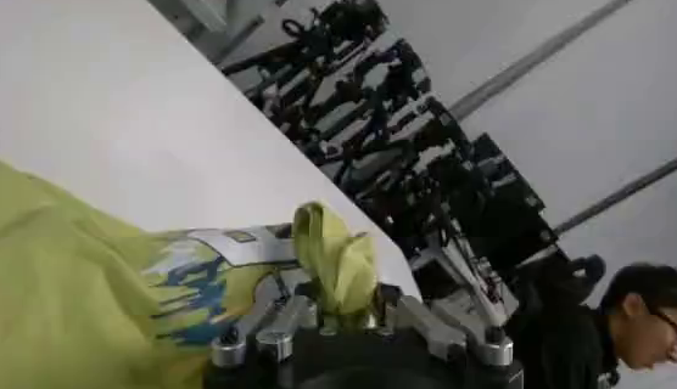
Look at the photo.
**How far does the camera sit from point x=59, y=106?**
Its depth is about 11.2 inches.

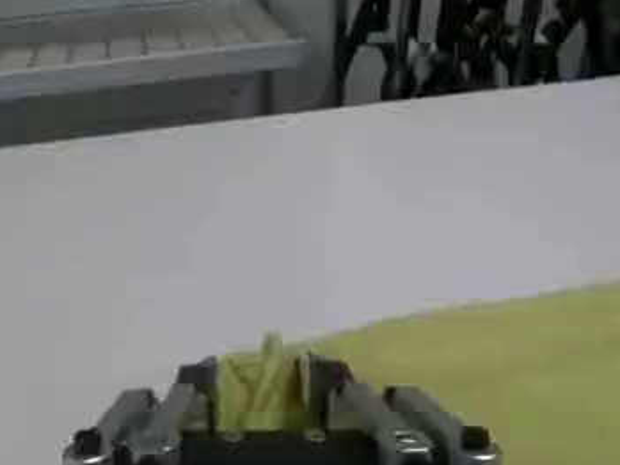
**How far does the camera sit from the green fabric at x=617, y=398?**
Its depth is about 9.9 inches.

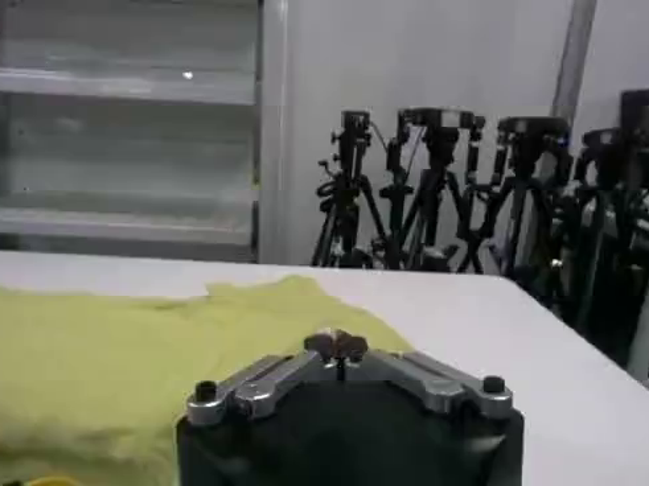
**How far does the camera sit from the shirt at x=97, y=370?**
Its depth is about 15.1 inches.

